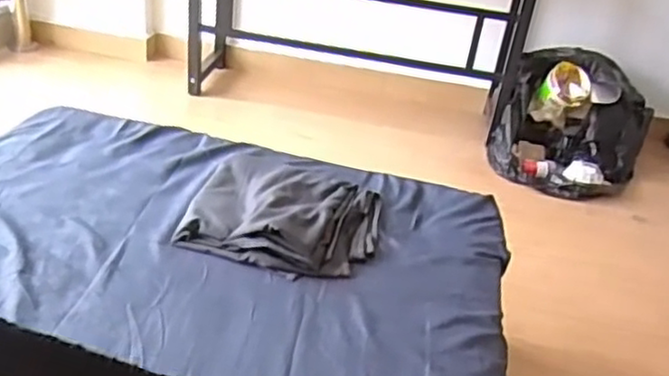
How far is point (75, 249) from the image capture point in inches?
39.94

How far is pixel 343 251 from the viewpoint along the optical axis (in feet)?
3.545

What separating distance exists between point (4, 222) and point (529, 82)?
153.2cm

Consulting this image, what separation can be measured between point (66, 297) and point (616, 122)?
164.7 centimetres

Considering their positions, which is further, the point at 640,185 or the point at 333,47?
the point at 333,47

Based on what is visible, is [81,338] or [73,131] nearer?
[81,338]

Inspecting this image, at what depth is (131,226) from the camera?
3.578ft

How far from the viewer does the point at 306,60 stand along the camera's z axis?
2.533 m

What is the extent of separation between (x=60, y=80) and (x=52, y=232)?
1.505 metres

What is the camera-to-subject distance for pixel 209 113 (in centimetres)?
228.0

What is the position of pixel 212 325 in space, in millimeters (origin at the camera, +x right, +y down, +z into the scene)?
(-166, 188, 918)

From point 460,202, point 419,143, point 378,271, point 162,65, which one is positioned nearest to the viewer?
point 378,271

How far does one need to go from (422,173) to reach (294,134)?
0.450 m

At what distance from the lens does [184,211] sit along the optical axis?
1.132m

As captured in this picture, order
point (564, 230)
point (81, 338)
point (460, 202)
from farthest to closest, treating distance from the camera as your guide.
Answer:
point (564, 230)
point (460, 202)
point (81, 338)

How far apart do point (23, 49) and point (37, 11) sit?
0.149 m

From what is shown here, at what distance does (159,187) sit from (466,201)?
1.827 feet

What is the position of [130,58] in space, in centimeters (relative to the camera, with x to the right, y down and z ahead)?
(-75.6, -48.0, 247.8)

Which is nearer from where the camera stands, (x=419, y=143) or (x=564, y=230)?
(x=564, y=230)

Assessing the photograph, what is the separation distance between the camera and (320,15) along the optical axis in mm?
2395

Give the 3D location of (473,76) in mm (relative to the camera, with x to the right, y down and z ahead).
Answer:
(466, -376, 2319)

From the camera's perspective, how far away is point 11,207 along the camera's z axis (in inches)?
42.70

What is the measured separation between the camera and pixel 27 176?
1174 millimetres
